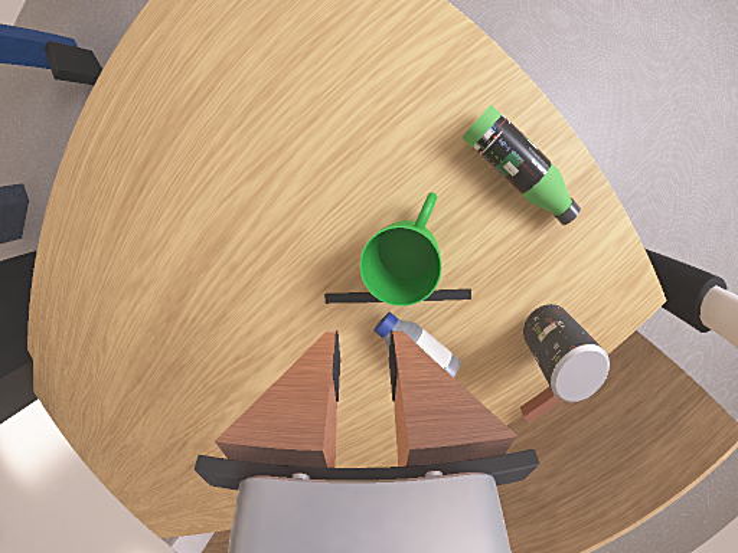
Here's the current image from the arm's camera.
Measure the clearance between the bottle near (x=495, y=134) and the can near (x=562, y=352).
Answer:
10 cm
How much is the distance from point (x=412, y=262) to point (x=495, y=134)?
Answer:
17 cm
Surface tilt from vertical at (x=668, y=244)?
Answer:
90 deg
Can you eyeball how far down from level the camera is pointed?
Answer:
72 deg
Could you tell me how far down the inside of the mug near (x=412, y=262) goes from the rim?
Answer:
8 cm
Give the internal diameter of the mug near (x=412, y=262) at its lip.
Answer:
7 cm
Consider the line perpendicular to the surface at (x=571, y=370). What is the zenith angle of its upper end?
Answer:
0 deg
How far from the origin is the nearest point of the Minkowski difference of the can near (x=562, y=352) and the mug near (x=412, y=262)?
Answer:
13 cm
